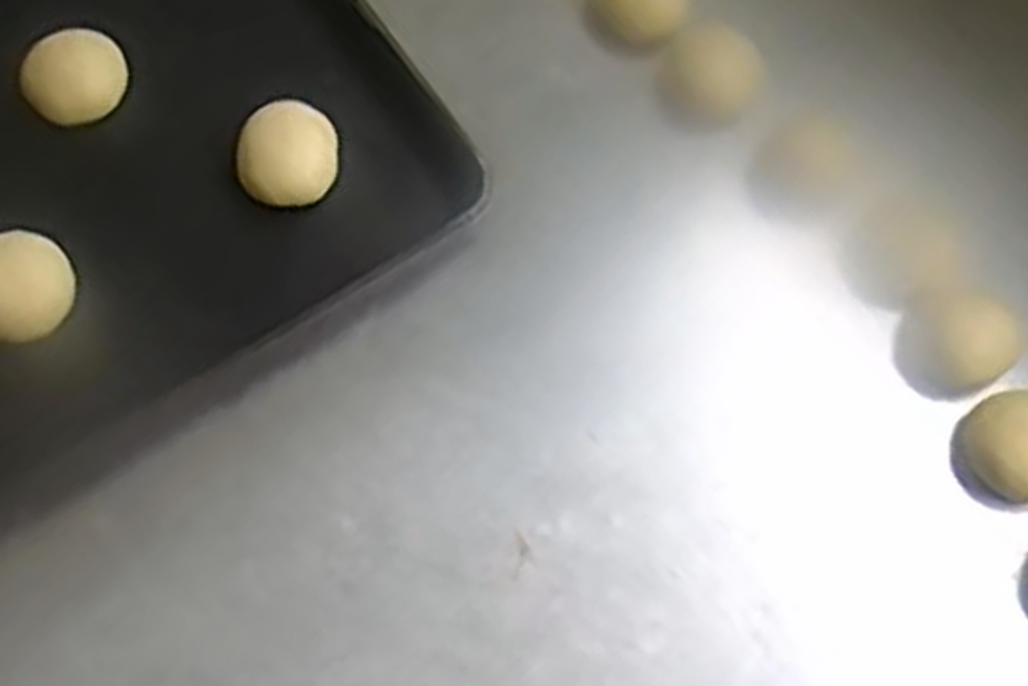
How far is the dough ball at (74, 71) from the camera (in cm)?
74.1
